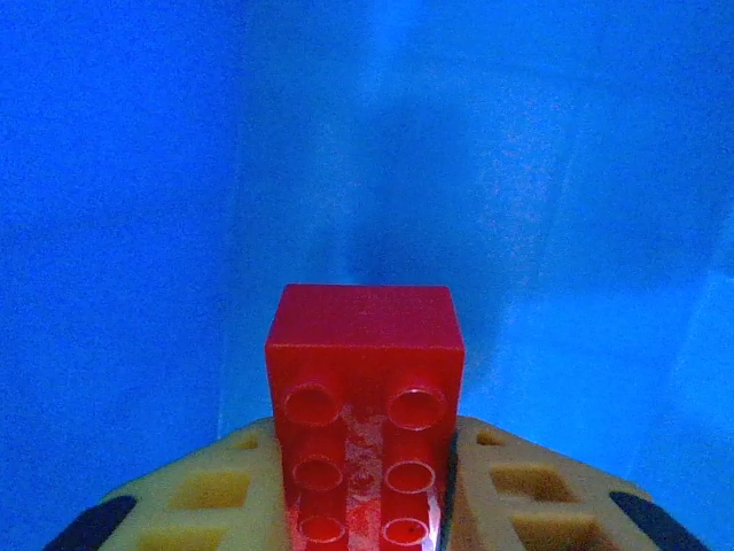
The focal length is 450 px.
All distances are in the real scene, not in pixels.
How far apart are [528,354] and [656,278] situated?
38 millimetres

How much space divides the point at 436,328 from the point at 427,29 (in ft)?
0.23

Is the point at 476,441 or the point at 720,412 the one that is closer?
the point at 476,441

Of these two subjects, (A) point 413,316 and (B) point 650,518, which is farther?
(A) point 413,316

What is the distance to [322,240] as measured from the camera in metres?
0.12

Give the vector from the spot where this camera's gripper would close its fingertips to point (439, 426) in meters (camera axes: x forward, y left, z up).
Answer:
(-0.014, -0.012, 0.009)

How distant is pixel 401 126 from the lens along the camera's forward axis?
109mm

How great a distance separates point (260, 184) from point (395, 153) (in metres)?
0.04

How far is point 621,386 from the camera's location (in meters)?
0.12

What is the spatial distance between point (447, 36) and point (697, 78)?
5.7 cm

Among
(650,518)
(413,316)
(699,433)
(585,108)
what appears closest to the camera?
(650,518)

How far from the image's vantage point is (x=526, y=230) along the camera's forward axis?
0.11 metres

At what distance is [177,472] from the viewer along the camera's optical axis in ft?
0.23

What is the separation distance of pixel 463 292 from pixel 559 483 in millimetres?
60

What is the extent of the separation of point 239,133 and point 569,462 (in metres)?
0.10

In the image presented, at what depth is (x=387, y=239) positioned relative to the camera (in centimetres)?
11.8

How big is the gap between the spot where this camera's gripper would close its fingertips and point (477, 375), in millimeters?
48

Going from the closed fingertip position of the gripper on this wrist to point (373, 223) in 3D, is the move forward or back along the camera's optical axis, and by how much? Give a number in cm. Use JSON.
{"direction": "forward", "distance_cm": 2.4}

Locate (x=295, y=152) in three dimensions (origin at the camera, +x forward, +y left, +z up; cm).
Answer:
(11.2, 1.7, 3.1)

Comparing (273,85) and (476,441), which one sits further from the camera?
(273,85)

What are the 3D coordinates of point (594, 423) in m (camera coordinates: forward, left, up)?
(0.129, -0.067, -0.042)

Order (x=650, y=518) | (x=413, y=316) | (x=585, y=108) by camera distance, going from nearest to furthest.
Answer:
(x=650, y=518), (x=413, y=316), (x=585, y=108)

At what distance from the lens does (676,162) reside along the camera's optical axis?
0.11 m

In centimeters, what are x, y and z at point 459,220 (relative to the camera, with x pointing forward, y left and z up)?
(11.4, -2.5, 1.4)

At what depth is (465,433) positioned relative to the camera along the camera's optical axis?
0.270ft

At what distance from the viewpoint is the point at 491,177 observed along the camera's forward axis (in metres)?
0.11

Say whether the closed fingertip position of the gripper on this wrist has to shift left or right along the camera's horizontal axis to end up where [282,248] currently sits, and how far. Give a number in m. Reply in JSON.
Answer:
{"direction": "left", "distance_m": 0.023}
